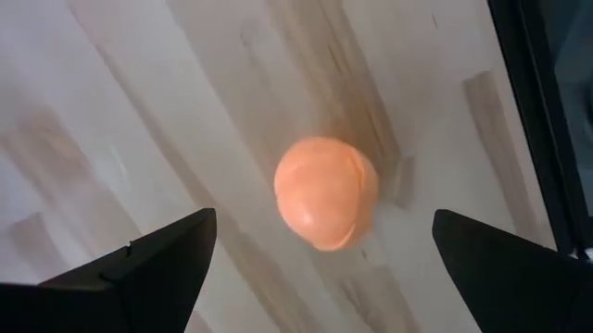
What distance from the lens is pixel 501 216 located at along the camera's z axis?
0.19m

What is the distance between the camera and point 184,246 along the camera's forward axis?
8.3 centimetres

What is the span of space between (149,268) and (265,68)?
0.13 meters

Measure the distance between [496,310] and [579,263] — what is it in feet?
0.07

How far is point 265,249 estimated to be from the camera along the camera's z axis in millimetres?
203

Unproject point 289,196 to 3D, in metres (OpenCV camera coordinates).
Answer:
(-0.005, 0.014, 0.152)

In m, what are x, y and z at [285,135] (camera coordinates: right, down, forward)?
(-0.008, -0.020, 0.181)

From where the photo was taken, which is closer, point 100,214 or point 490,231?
point 490,231

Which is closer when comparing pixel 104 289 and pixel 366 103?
pixel 104 289

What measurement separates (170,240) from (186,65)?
0.410 feet

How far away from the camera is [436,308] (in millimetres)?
213

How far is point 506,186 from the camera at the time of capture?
0.614 ft

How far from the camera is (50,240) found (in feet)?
0.67

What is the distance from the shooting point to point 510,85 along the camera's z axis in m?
0.17

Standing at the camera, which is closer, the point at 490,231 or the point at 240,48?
the point at 490,231

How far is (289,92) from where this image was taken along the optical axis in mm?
174
